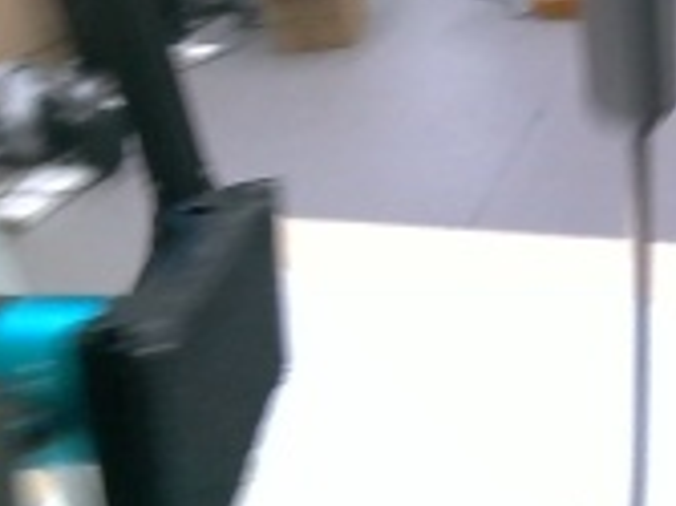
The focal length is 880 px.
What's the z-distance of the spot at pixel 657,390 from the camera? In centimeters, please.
Seen from the camera, the spot at pixel 657,390 lies at a depth of 50.1 centimeters.
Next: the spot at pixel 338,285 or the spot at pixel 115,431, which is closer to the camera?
Between the spot at pixel 115,431 and the spot at pixel 338,285, the nearer to the camera turns out to be the spot at pixel 115,431.
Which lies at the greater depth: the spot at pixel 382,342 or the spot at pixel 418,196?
Of the pair the spot at pixel 382,342 and the spot at pixel 418,196, the one farther out is the spot at pixel 418,196.
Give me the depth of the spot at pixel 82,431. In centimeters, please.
From the lens, the spot at pixel 82,431 is about 7.5 centimeters away.
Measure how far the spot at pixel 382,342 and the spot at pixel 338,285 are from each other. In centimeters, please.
The vector from the spot at pixel 382,342 to the spot at pixel 338,285 has a length of 8.2 centimeters.
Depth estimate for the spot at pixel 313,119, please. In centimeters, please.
The distance between the camera and the spot at pixel 313,119 comes out to 255.2 centimeters.
